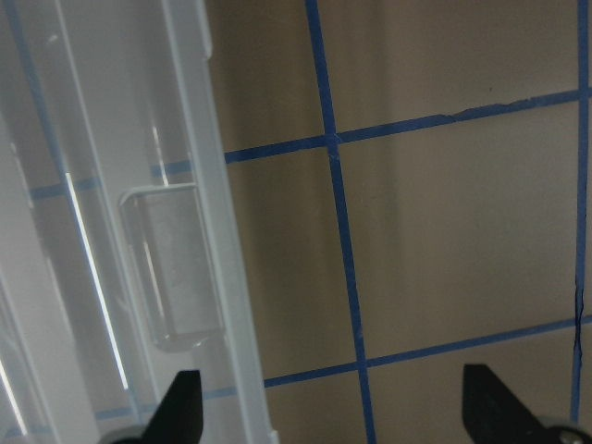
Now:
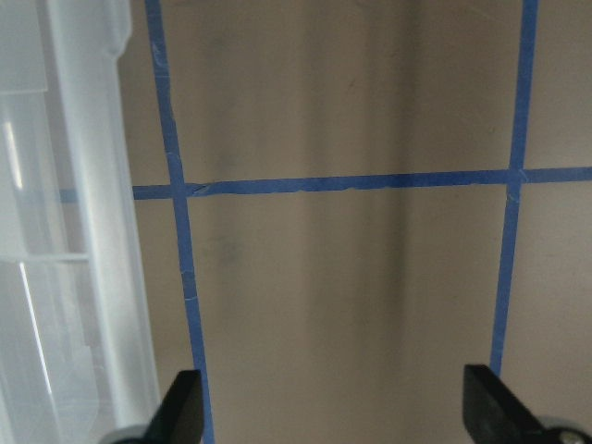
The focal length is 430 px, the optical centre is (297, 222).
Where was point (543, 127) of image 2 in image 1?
[343, 98]
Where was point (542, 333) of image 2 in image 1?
[384, 261]
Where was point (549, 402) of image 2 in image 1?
[405, 318]
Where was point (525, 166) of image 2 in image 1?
[338, 131]
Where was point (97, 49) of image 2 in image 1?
out of view
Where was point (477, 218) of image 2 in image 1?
[310, 176]
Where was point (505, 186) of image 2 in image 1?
[325, 148]
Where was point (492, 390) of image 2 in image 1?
on the gripper
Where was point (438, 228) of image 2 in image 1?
[281, 188]
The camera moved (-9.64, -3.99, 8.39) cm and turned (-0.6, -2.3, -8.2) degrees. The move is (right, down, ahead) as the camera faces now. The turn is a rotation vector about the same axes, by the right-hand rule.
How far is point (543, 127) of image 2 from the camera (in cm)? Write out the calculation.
Same point in image 1: (343, 98)
Lens distortion: small
Without the rotation = (343, 98) rotated by (0.6, 2.3, 8.2) degrees = (378, 102)
Parallax in x = 378 - 543 = -165 px
Pixels from centre = 378 - 297 = 81 px
Depth = (focal length · move right - pixels from centre · move ahead) / parallax = (430 · (-9.64) - 81 · 8.39) / (-165) = (-4145.2 - 679.59) / (-165) = -4824.79 / (-165) = 29.2 cm
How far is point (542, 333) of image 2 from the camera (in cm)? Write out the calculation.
Same point in image 1: (384, 261)
Lens distortion: small
Without the rotation = (384, 261) rotated by (0.6, 2.3, 8.2) degrees = (396, 270)
Parallax in x = 396 - 542 = -146 px
Pixels from centre = 396 - 297 = 99 px
Depth = (focal length · move right - pixels from centre · move ahead) / parallax = (430 · (-9.64) - 99 · 8.39) / (-146) = (-4145.2 - 830.61) / (-146) = -4975.81 / (-146) = 34.1 cm
